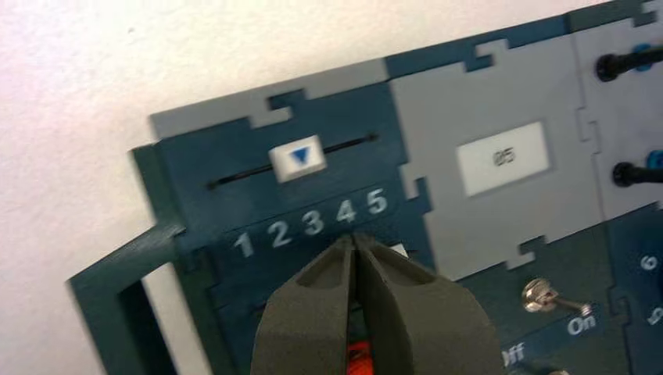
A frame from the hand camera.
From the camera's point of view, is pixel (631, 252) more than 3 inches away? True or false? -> True.
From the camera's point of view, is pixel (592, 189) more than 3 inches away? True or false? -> True.
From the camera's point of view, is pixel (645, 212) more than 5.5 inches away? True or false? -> True.
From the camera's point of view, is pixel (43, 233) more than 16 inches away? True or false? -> False.
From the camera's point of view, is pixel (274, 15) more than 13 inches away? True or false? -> False.
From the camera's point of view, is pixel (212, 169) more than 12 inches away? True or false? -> False.
